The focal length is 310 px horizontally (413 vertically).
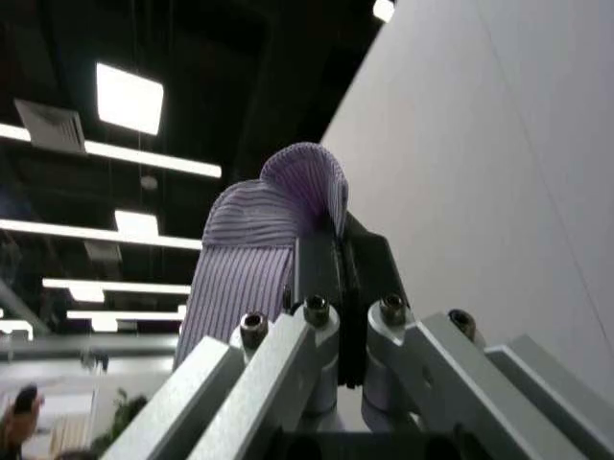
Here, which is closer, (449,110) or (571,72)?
(571,72)

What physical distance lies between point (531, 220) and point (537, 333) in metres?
0.161

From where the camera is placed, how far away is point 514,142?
643 mm

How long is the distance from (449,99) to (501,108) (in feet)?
0.526

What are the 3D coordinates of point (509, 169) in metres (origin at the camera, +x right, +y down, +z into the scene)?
(0.433, -0.099, 0.651)

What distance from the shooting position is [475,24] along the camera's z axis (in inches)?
29.73

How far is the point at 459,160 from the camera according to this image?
773 mm

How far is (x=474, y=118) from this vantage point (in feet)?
2.424

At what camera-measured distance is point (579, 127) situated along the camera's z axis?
538 millimetres

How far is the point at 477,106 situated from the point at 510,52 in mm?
102

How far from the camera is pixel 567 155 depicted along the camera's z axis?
0.553 meters

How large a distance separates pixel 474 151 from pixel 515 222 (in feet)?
0.542

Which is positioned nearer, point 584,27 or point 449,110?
point 584,27

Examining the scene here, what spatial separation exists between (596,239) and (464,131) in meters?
0.331

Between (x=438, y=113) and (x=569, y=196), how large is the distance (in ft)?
1.215

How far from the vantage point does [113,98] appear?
10.652 ft

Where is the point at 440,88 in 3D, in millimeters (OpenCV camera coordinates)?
(373, -292, 844)

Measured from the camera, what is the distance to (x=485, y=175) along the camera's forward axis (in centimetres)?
70.2

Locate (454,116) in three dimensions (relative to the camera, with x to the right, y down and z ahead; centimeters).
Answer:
(38.5, -22.2, 79.5)

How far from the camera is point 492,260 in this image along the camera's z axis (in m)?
0.674
